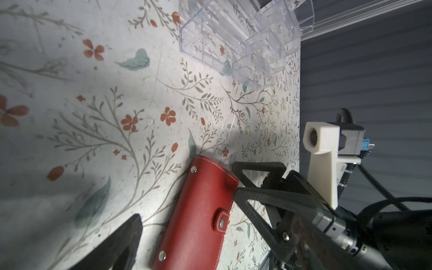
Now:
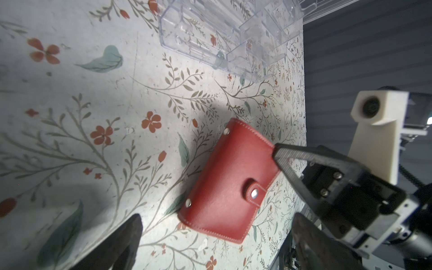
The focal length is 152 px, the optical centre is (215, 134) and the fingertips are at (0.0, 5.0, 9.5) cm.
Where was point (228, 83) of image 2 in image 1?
[232, 89]
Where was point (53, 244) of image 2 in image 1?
[86, 210]
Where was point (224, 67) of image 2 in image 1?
[229, 74]
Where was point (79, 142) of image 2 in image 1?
[112, 126]
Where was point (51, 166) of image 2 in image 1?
[91, 144]
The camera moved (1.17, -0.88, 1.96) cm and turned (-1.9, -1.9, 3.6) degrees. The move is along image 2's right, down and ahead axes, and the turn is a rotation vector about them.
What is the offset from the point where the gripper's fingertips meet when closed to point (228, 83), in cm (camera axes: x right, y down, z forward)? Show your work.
Match in image 1: (232, 89)
Lens distortion: small
With the camera's turn undone = (232, 89) rotated by (1.9, 1.9, -3.6) degrees = (234, 82)
Shift in x = 234 - 228 = 6 px, too small to triangulate
Estimated depth ~ 21.4 cm
Right of the camera ~ 1.8 cm
Down from the camera ~ -6.8 cm
From the fingertips = (right, down, depth) - fingertips = (1.8, -6.8, 21.4) - (0.0, 5.0, 9.5) = (1.8, -11.8, 11.9) cm
Is that point where the fingertips would close? no
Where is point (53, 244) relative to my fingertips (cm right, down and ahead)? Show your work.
Match in image 1: (86, 210)
Lens distortion: small
With the camera's turn undone = (86, 210) rotated by (1.9, 1.9, -3.6) degrees = (101, 209)
Shift in x = 101 - 53 = 48 px
Pixels from centre = 101 - 215 = -114 px
Depth = (focal length * move right - pixels from centre * move ahead) / shift = (152 * 1.17 - (-114) * 1.96) / 48 = (177.84 - (-223.44)) / 48 = 401.28 / 48 = 8.4 cm
Right of the camera ~ -9.1 cm
Down from the camera ~ 5.7 cm
From the fingertips = (right, down, depth) - fingertips = (-9.1, 5.7, 8.4) - (0.0, 5.0, 9.5) = (-9.1, 0.7, -1.1) cm
Is that point where the fingertips would close? no
